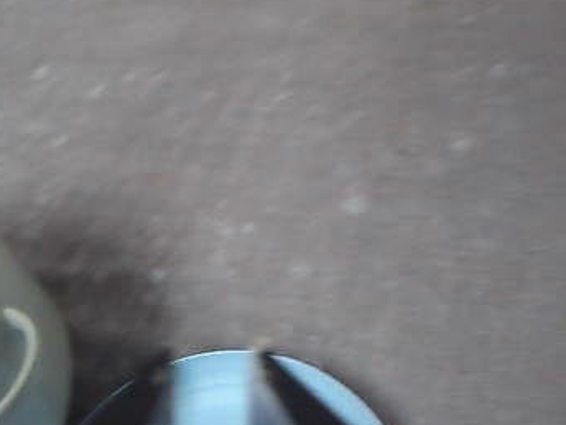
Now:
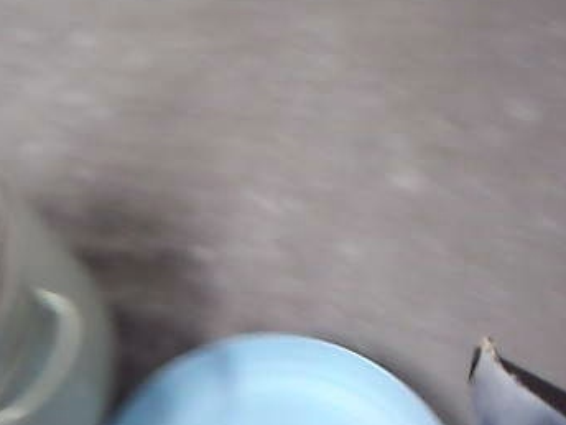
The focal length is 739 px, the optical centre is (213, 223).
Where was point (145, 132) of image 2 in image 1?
[104, 160]
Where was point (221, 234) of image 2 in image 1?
[177, 257]
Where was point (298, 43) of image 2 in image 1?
[252, 78]
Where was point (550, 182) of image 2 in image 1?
[485, 206]
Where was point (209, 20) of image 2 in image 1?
[167, 56]
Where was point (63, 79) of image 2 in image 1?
[23, 110]
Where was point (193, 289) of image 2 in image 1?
[150, 309]
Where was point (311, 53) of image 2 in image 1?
[264, 88]
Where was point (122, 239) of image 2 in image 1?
[80, 262]
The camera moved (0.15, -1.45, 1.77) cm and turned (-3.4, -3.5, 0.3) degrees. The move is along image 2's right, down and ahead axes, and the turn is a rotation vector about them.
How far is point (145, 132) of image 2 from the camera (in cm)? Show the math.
Same point in image 1: (104, 160)
Lens distortion: small
Corrected for the turn = (104, 160) rotated by (3.4, 3.5, -0.3) degrees = (149, 117)
Shift in y = 117 - 132 = -15 px
Pixels from centre = 117 - 223 = -106 px
Depth = (focal length · move down - pixels from centre · move ahead) / shift = (739 · (-1.45) - (-106) · 1.77) / (-15) = (-1071.55 - (-187.62)) / (-15) = -883.93 / (-15) = 58.9 cm
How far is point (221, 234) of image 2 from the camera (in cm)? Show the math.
Same point in image 1: (177, 257)
Lens distortion: small
Corrected for the turn = (177, 257) rotated by (3.4, 3.5, -0.3) degrees = (222, 213)
Shift in y = 213 - 234 = -21 px
Pixels from centre = 213 - 223 = -10 px
Depth = (focal length · move down - pixels from centre · move ahead) / shift = (739 · (-1.45) - (-10) · 1.77) / (-21) = (-1071.55 - (-17.7)) / (-21) = -1053.85 / (-21) = 50.2 cm
